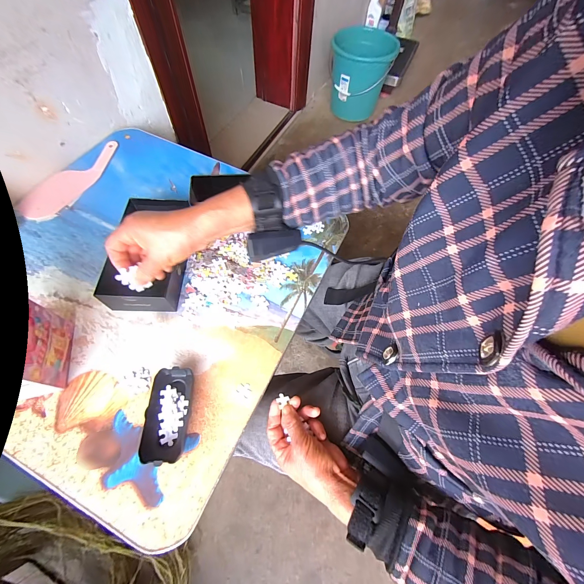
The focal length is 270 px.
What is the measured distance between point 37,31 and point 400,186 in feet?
2.04

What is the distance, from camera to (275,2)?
1.13 m

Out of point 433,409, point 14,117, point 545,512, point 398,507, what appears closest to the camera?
point 545,512

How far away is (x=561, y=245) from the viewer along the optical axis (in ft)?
0.38

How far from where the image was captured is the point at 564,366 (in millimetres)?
130

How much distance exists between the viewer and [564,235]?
0.379 ft

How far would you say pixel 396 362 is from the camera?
0.891ft

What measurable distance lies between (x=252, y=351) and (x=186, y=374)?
3.78 inches

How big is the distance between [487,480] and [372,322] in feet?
0.60

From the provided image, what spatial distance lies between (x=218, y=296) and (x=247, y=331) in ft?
0.25

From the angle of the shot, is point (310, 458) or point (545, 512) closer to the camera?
point (545, 512)

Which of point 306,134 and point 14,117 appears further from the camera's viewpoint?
point 306,134

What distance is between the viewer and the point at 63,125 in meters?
0.52

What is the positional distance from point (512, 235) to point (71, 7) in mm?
751

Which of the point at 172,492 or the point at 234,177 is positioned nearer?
the point at 172,492

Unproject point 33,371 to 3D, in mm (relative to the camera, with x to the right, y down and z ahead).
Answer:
(-305, 94, 321)

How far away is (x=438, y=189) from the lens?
211mm

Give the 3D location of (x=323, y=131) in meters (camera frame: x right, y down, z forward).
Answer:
(0.167, -0.842, 1.427)

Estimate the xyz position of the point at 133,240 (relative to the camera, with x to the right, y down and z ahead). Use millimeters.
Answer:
(-183, -60, 315)

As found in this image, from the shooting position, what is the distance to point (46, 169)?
52.9 cm

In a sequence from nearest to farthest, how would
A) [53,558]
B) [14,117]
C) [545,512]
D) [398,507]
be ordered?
[545,512] < [398,507] < [14,117] < [53,558]

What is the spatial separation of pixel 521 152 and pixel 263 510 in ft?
2.90

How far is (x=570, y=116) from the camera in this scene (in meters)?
0.15
